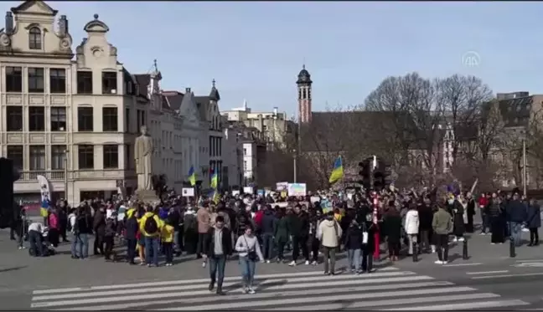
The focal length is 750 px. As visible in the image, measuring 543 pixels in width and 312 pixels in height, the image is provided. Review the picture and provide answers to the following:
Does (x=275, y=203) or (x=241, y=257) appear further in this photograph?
(x=275, y=203)

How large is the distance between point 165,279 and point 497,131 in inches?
2351

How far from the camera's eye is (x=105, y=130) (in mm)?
60188

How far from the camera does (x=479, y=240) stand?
93.2 feet

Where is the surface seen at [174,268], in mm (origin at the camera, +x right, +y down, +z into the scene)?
(-2809, 3258, 21703)

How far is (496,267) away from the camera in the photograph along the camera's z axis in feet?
70.0

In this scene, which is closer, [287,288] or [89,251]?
[287,288]

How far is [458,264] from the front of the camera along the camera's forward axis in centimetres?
2194

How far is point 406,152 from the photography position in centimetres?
7544

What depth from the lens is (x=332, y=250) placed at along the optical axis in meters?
19.8

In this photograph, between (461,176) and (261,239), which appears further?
(461,176)

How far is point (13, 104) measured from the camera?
5678cm

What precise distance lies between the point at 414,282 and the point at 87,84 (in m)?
45.4

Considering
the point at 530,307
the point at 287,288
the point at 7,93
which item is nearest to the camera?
the point at 530,307

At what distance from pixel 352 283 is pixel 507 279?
390cm

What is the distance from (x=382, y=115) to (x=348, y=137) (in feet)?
22.0

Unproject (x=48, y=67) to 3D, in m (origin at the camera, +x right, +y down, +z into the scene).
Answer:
(-17.15, -6.82, 57.44)

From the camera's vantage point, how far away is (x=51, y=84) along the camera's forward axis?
57.8 metres

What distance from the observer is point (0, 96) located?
184 ft

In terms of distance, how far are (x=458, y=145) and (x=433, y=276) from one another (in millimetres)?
59376

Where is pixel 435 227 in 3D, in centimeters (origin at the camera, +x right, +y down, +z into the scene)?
(481, 209, 2194)

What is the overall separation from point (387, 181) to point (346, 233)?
5.97m

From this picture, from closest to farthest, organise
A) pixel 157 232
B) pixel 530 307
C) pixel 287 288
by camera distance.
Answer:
pixel 530 307, pixel 287 288, pixel 157 232
